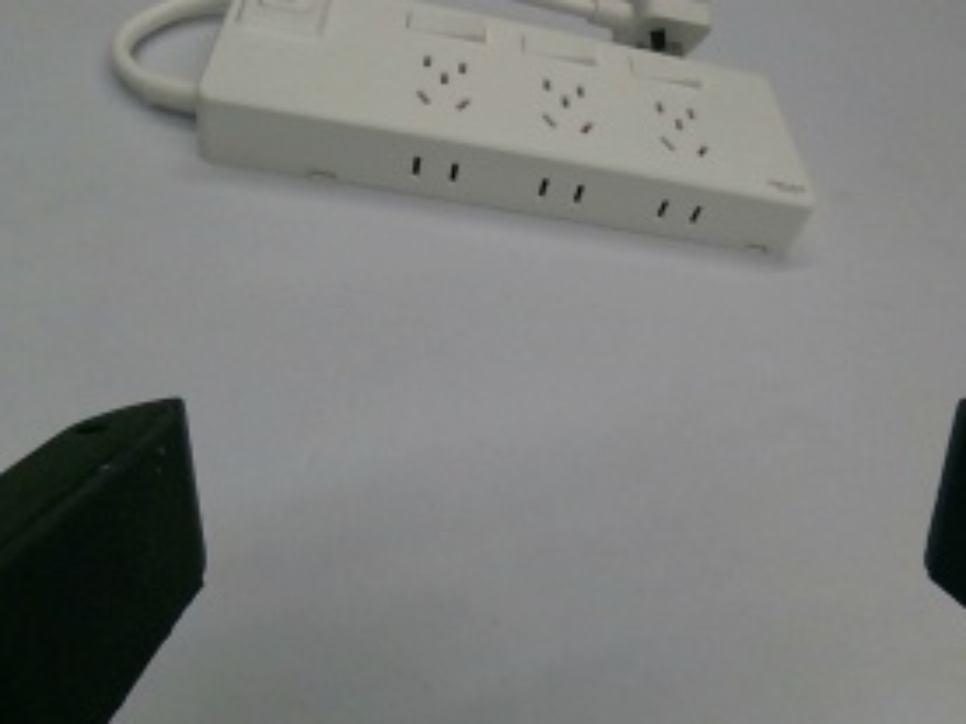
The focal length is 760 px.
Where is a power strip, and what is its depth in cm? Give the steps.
Pixel: (393, 96)
Edges: (207, 64), (798, 162)
Size in the image = √((798 − 207)² + (162 − 64)²) = 599 px
True size ≈ 20.8 cm
Depth = focal length × true size ÷ size in the image = 760 × 20.8 ÷ 599 = 26.4 cm
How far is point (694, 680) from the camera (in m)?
0.184
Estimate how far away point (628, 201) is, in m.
0.266
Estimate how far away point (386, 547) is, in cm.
18.5
